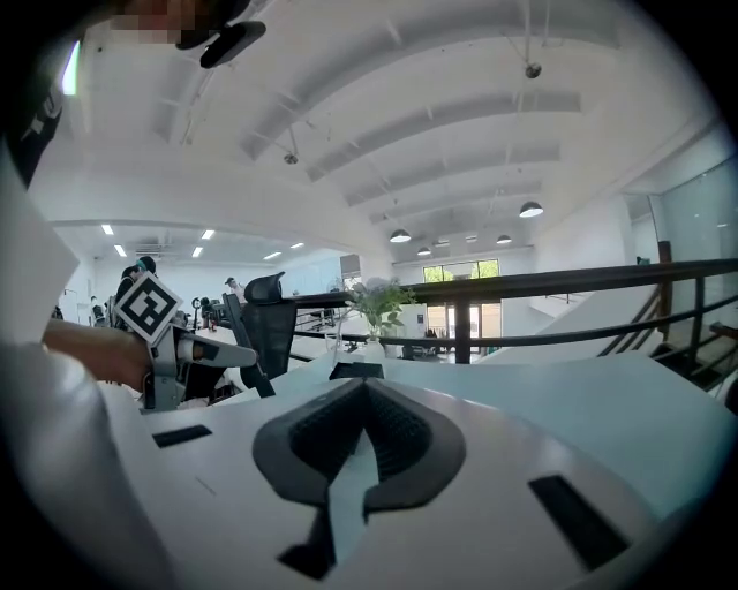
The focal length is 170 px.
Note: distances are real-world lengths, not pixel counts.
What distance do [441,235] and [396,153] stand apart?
10.827 feet

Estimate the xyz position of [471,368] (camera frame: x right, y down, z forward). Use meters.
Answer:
(0.312, 0.231, 0.464)

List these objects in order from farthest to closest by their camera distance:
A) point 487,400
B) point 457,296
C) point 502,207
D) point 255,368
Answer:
point 502,207, point 457,296, point 487,400, point 255,368

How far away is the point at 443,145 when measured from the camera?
8.354 ft

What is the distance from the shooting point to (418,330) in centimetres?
666.8

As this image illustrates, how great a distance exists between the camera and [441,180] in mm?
3443

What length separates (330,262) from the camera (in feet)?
18.543

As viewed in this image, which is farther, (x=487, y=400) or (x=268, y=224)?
(x=268, y=224)

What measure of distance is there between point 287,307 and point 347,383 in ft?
2.586

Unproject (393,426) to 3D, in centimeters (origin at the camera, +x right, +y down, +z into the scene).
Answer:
(1.3, 7.0, 7.7)

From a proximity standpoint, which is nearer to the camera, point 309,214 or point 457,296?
point 457,296

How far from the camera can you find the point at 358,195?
418.3 centimetres

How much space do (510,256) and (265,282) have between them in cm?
672.5

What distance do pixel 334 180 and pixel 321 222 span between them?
1.046 meters

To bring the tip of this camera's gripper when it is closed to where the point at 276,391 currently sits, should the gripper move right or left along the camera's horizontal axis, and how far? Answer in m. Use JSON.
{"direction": "left", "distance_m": 0.269}

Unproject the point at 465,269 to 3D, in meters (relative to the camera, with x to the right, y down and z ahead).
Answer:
(3.340, -0.827, 5.562)

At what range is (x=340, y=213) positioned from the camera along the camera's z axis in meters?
4.299

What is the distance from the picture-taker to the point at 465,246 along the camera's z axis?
5.310 meters

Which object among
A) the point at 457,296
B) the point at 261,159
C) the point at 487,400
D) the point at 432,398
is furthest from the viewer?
the point at 261,159

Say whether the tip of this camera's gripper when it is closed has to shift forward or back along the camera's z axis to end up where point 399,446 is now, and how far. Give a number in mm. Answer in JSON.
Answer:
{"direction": "back", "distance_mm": 36}

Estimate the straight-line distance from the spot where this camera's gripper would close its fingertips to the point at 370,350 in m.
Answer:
0.387

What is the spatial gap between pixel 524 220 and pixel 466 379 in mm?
6310

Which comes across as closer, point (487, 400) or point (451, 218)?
point (487, 400)

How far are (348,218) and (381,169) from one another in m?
1.604

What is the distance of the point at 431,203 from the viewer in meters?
4.257

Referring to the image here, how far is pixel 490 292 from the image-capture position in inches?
20.41

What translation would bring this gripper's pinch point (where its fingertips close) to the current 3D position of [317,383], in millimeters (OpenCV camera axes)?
(-150, 224, 380)
